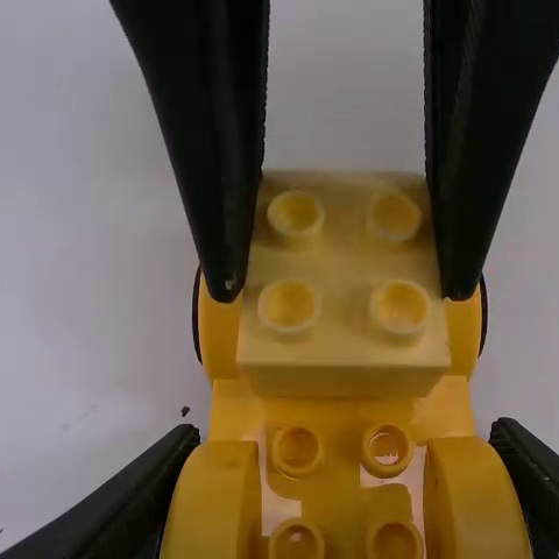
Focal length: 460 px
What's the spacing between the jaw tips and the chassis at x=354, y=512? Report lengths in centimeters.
1.7 centimeters
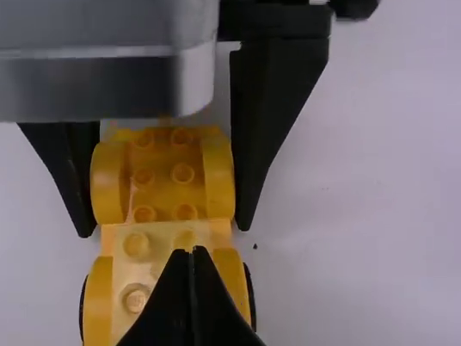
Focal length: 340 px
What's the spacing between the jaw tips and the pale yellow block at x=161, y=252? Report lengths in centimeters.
3.1 centimeters
